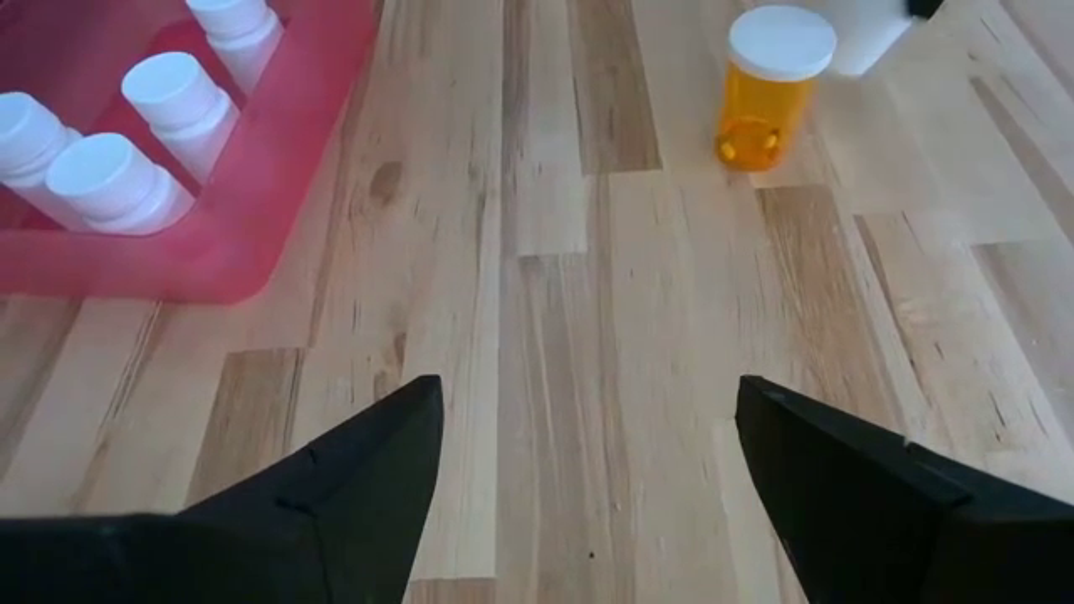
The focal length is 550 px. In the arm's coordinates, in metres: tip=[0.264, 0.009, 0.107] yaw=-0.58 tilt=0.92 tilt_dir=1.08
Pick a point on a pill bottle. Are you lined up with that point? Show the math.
Pill bottle: pixel (781, 39)
Going straight down, the gripper lands at: (610, 515)
Gap right in the image ≈ 0.089 m
Gap up in the image ≈ 0.185 m
Image right, in the arm's axes = (cos(yaw), sin(yaw)) = (cos(-0.58), sin(-0.58)) = (0.836, -0.548)
Image up, in the arm's axes = (-sin(yaw), cos(yaw)) = (0.548, 0.836)
Move = gap right × image right + gap up × image up = 0.089 × (0.836, -0.548) + 0.185 × (0.548, 0.836) = (0.176, 0.106) m
Goal = tip + move = (0.264, 0.009) + (0.176, 0.106) = (0.440, 0.115) m
Distance to move = √(0.176² + 0.106²) = 0.205 m
Lined up (within 0.02 m)? 0.205 ≥ 0.02, so no
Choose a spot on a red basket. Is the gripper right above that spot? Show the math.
Red basket: pixel (72, 41)
Going straight down, the gripper lands at: (610, 515)
Gap right in the image ≈ -0.328 m
Gap up in the image ≈ 0.289 m
Image right, in the arm's axes = (cos(yaw), sin(yaw)) = (cos(-0.58), sin(-0.58)) = (0.836, -0.548)
Image up, in the arm's axes = (-sin(yaw), cos(yaw)) = (0.548, 0.836)
Move = gap right × image right + gap up × image up = -0.328 × (0.836, -0.548) + 0.289 × (0.548, 0.836) = (-0.116, 0.421) m
Goal = tip + move = (0.264, 0.009) + (-0.116, 0.421) = (0.148, 0.430) m
Distance to move = √((-0.116)² + 0.421²) = 0.437 m
Lined up (within 0.02 m)? 0.437 ≥ 0.02, so no
